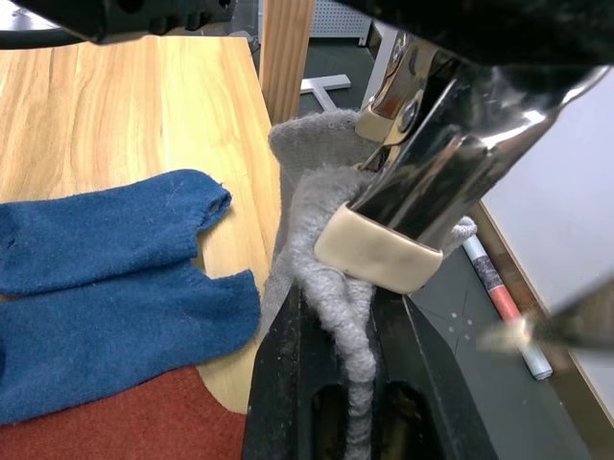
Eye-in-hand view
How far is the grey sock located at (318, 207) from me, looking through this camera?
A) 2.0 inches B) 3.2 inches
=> B
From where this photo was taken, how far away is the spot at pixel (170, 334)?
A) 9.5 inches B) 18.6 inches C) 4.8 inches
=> A
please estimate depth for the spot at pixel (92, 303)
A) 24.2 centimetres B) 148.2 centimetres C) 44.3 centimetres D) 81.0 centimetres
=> A
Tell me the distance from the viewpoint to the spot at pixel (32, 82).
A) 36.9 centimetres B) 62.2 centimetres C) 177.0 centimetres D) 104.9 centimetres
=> A
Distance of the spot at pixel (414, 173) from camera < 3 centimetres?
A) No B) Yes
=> A
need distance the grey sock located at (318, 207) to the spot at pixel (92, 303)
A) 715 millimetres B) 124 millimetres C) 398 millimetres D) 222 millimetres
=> D
